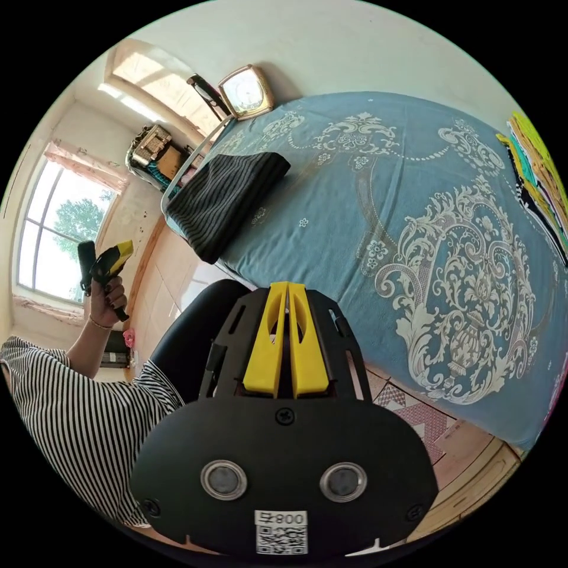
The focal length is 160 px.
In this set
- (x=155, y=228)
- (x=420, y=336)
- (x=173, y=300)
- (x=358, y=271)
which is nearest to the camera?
(x=420, y=336)

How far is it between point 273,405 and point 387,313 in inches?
10.10

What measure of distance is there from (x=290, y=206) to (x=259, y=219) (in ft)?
0.307

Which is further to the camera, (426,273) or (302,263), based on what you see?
(302,263)

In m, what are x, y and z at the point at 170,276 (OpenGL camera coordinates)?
(-1.570, 0.154, -1.931)

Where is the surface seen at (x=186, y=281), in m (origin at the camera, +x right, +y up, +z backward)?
(-1.118, 0.074, -1.679)

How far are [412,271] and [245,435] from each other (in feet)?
1.025

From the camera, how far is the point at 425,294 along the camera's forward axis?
21.6 centimetres

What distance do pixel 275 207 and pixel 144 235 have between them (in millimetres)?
3212

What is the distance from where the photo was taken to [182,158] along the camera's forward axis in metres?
1.643

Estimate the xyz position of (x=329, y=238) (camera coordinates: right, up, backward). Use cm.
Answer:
(8.9, 10.0, -32.1)

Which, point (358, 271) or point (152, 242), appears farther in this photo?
point (152, 242)

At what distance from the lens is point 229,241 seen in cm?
45.6

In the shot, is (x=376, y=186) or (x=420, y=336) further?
(x=376, y=186)

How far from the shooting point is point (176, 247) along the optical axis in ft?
6.743

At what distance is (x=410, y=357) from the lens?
0.678 ft

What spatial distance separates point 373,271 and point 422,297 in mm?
96

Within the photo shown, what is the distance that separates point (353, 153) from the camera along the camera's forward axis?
34.2 cm

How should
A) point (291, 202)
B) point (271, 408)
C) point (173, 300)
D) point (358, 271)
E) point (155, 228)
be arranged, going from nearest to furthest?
point (271, 408), point (358, 271), point (291, 202), point (173, 300), point (155, 228)

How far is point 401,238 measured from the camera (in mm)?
255

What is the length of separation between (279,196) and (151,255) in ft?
10.912

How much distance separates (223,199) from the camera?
0.440m

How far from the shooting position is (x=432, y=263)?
22.0 centimetres
